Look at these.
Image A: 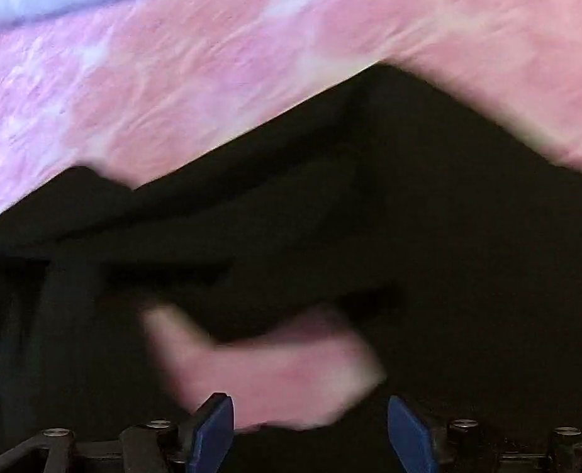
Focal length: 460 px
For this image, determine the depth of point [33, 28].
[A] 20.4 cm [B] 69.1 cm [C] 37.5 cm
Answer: [B] 69.1 cm
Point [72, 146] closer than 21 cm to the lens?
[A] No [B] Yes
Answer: [A] No
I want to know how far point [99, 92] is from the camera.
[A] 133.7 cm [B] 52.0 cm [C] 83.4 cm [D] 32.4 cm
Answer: [B] 52.0 cm
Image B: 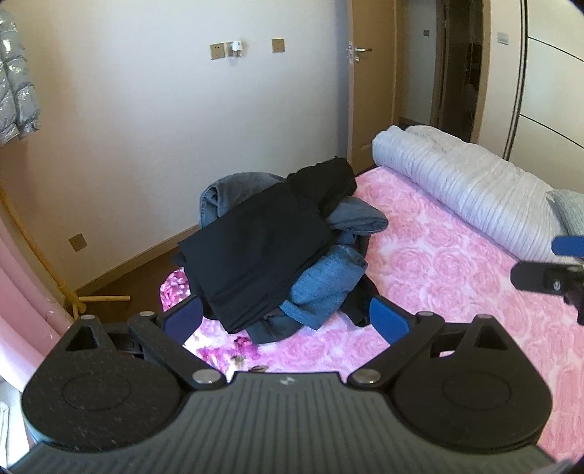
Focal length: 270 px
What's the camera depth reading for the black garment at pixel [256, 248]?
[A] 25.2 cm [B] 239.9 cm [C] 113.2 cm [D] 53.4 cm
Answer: [D] 53.4 cm
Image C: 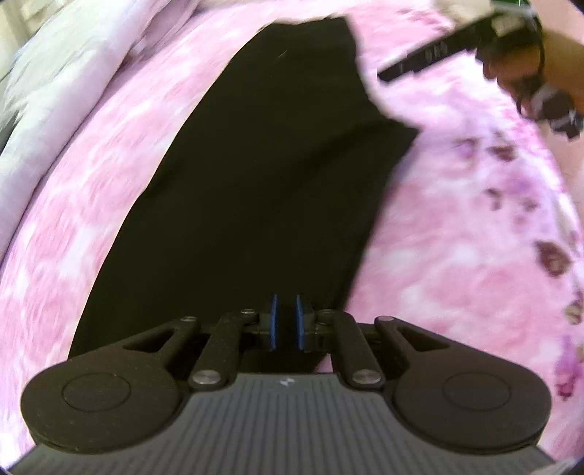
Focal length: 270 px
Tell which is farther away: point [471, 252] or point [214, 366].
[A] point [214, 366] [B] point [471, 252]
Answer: [B] point [471, 252]
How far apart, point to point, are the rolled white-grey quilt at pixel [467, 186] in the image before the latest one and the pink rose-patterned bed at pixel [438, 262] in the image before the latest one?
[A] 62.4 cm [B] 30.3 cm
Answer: [B] 30.3 cm
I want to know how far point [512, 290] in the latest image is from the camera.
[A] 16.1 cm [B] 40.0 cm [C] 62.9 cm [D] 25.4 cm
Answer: [A] 16.1 cm
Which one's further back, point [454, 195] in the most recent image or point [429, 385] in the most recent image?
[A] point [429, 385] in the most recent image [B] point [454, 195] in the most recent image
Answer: [B] point [454, 195] in the most recent image
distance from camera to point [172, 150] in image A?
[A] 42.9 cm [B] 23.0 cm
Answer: [A] 42.9 cm
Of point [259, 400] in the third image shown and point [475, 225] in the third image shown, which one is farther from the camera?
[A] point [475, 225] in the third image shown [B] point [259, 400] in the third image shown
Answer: [A] point [475, 225] in the third image shown
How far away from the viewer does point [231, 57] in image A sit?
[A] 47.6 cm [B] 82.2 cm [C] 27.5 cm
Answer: [A] 47.6 cm
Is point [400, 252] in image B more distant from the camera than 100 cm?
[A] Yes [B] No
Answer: [B] No
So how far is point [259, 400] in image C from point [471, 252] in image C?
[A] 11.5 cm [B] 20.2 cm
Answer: [B] 20.2 cm
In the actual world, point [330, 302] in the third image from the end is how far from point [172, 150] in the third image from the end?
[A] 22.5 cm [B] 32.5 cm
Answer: [A] 22.5 cm
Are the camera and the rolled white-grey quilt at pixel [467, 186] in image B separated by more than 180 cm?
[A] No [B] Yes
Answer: [A] No
